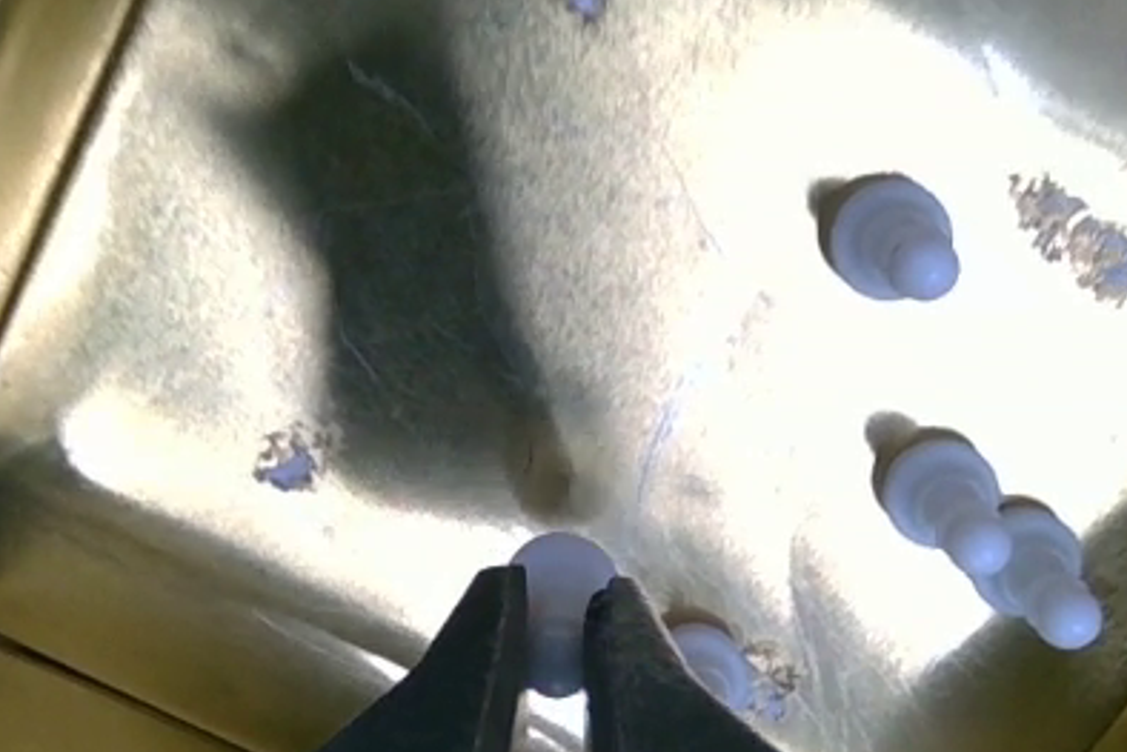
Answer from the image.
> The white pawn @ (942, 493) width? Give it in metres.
Roughly 0.014 metres.
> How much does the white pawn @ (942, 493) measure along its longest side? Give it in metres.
It measures roughly 0.020 metres.
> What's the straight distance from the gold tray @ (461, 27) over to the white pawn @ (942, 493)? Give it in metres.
~0.088 metres
